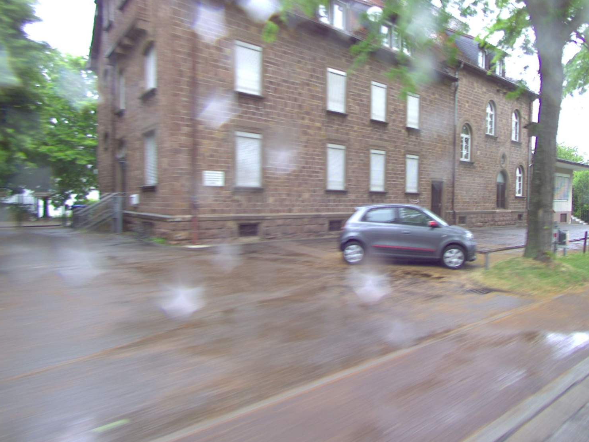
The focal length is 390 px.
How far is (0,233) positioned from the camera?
15990 millimetres

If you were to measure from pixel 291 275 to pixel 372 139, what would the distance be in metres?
11.7

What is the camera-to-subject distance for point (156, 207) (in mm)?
14145

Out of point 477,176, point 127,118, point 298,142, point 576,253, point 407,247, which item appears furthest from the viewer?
point 477,176

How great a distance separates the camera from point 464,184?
76.1ft

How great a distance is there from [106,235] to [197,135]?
18.2 ft

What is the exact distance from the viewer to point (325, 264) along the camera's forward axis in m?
9.78

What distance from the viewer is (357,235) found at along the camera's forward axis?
32.7ft

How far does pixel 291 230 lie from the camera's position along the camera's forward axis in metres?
15.6

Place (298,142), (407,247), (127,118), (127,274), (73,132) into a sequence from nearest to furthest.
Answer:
(127,274), (407,247), (298,142), (127,118), (73,132)

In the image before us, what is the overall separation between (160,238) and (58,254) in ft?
11.0

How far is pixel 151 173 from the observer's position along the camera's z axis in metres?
15.2

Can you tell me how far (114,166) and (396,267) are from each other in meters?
14.8

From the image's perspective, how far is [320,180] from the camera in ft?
54.1

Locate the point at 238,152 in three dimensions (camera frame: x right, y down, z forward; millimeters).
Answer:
(-1977, -2353, 14228)

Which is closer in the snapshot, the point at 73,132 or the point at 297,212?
the point at 297,212

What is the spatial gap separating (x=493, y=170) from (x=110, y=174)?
2274cm

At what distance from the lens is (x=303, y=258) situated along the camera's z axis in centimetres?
1074

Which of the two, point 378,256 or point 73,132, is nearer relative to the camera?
point 378,256

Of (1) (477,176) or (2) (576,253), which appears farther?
(1) (477,176)

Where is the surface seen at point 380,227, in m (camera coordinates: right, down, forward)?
(2.17, 0.16, 9.83)

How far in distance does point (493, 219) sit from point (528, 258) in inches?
696

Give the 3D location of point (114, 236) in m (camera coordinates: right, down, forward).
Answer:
(-6.67, 0.55, 15.20)
